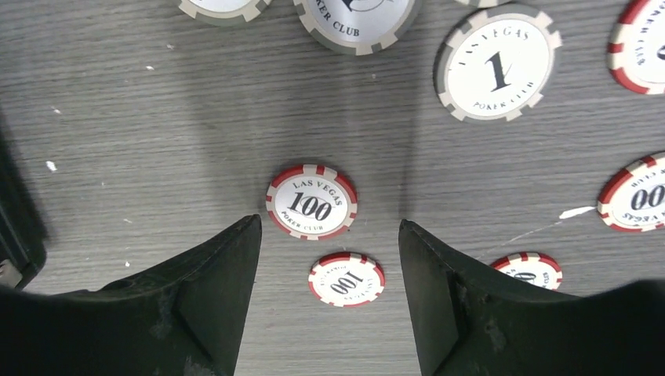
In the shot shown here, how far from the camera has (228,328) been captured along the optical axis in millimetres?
108

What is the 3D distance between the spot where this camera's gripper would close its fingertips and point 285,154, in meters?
0.037

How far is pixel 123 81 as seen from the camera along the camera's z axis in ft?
0.400

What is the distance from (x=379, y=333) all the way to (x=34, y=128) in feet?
0.657

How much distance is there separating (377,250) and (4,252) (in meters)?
0.163

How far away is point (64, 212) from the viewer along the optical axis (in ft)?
0.524

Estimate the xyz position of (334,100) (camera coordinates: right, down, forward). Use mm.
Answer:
(0, -32, 123)

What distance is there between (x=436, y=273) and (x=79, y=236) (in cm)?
17.4

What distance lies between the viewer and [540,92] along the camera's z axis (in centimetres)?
11.6

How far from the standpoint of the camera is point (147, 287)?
73mm

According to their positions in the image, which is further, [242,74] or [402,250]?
[402,250]

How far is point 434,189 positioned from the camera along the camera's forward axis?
144 mm

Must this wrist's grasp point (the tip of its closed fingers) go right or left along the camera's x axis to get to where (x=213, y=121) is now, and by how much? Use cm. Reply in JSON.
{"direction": "left", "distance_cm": 4.3}

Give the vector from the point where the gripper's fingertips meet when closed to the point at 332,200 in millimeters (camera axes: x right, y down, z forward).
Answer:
(2, -12, -3)

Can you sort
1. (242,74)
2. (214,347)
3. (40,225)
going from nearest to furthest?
(214,347)
(242,74)
(40,225)

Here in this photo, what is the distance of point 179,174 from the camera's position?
0.145m

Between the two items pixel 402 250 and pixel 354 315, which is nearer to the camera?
pixel 402 250

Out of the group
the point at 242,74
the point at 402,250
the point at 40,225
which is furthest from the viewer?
the point at 40,225

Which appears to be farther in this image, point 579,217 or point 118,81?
point 579,217

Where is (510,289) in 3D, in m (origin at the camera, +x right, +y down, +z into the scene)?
(0.038, 0.022, 0.072)

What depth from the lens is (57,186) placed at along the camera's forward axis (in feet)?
0.495

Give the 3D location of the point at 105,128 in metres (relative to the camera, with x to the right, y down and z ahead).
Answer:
(-0.091, -0.024, 0.133)

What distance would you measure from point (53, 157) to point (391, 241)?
15.3 cm

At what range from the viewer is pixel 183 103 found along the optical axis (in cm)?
12.6

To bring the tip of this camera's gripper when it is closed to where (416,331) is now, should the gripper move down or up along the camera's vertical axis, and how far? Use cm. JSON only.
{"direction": "down", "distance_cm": 3.3}

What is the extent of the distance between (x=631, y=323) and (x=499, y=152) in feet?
0.347

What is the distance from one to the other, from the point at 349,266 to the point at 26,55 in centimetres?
15.3
